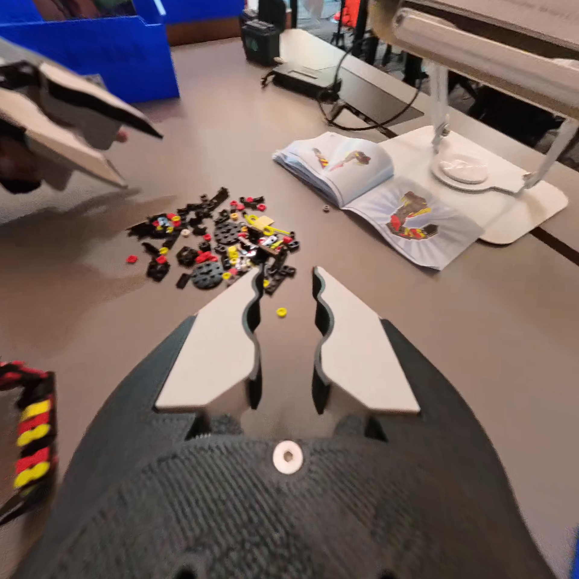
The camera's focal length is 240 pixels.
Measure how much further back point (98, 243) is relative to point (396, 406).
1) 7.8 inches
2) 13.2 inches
1)

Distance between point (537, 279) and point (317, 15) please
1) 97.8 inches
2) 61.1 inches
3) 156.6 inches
3)

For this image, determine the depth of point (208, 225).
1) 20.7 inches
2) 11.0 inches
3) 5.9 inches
2)

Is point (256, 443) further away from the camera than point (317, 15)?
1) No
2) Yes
1)

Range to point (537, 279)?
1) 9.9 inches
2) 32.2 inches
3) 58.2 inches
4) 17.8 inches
1)

